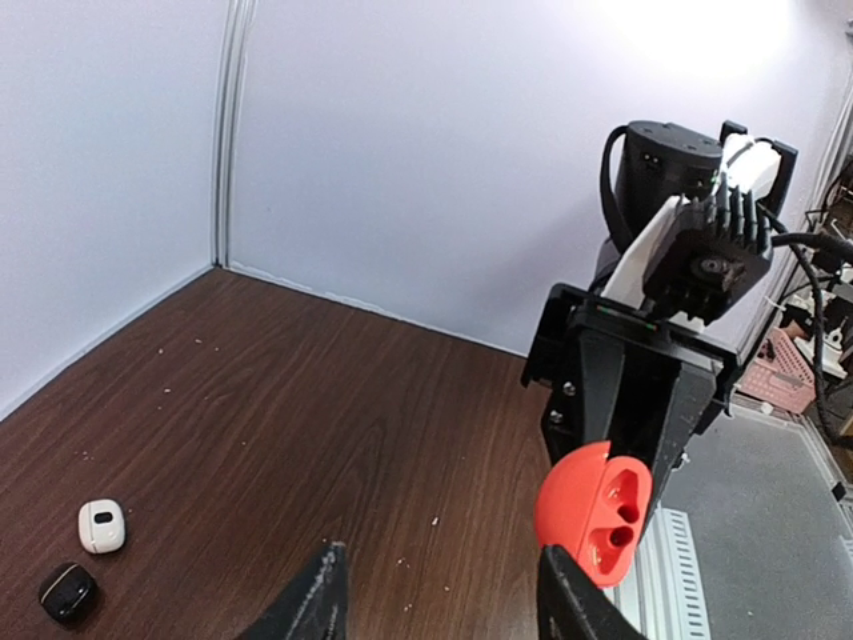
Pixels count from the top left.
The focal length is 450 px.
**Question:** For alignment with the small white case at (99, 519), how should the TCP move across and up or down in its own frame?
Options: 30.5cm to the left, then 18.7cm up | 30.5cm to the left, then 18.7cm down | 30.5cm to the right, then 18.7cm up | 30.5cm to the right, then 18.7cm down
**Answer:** 30.5cm to the left, then 18.7cm down

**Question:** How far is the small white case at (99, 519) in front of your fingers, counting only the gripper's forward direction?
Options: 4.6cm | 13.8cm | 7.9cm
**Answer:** 13.8cm

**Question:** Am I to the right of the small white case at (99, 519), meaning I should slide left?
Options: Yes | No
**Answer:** Yes

